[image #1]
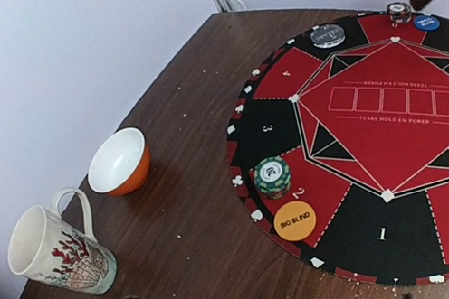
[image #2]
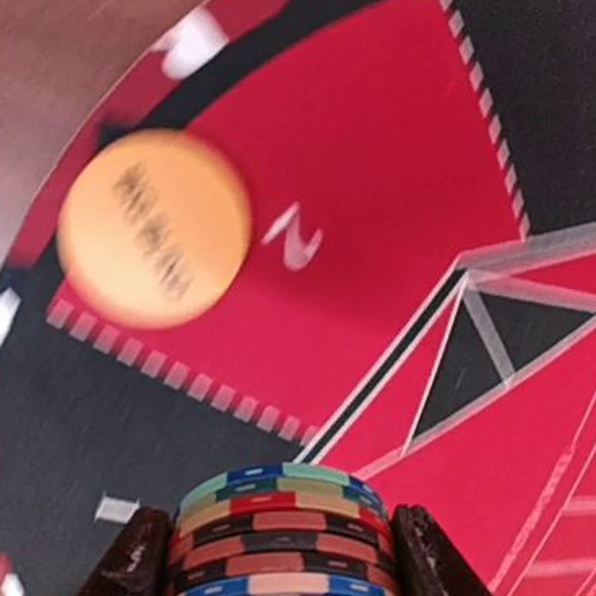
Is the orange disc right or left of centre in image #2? left
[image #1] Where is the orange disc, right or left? right
